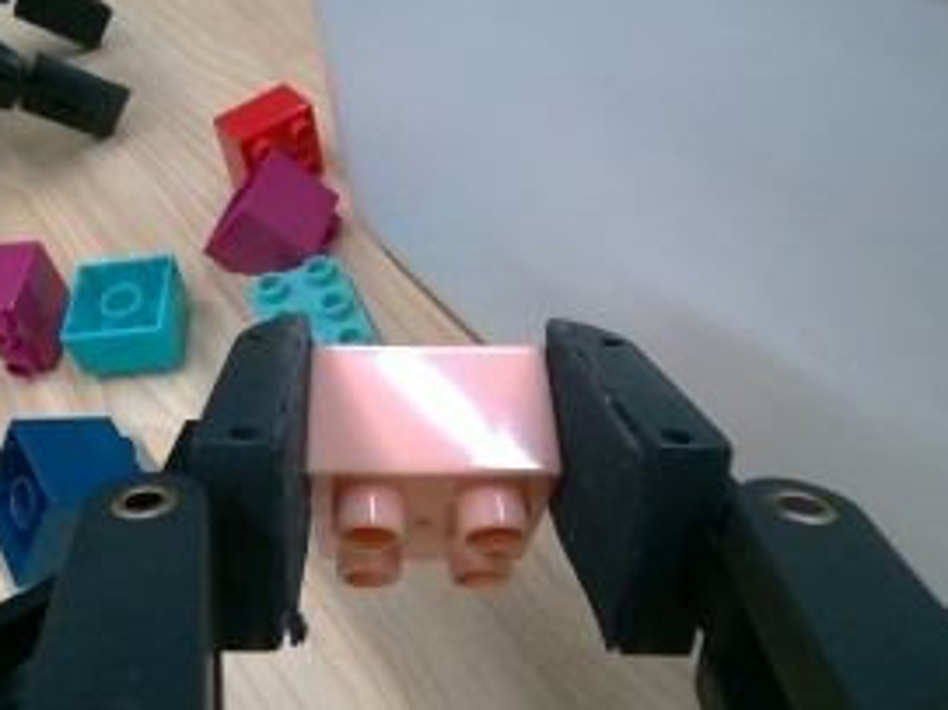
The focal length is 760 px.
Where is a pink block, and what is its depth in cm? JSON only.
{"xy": [432, 445], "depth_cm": 9.6}
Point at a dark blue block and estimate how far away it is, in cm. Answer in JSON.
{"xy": [64, 456], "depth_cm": 19.7}
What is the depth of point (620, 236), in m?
0.141
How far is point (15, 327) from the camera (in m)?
0.234
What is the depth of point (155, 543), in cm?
6.5
